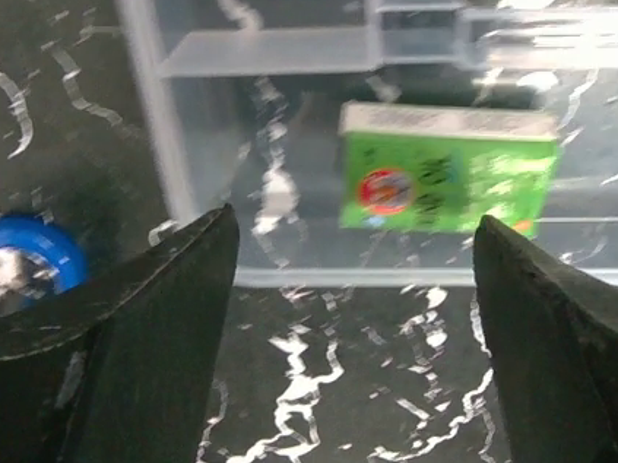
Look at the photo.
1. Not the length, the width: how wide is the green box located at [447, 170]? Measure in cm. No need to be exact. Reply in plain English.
The green box located at [447, 170] is roughly 3 centimeters across.
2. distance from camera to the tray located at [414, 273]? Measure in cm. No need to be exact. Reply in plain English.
Measured from the camera, the tray located at [414, 273] is 20 centimeters away.
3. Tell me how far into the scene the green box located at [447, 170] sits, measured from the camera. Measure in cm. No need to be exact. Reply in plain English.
The estimated depth of the green box located at [447, 170] from the camera is 15 centimeters.
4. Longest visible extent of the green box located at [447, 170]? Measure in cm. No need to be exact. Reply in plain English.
The estimate for the length of the green box located at [447, 170] is 6 centimeters.
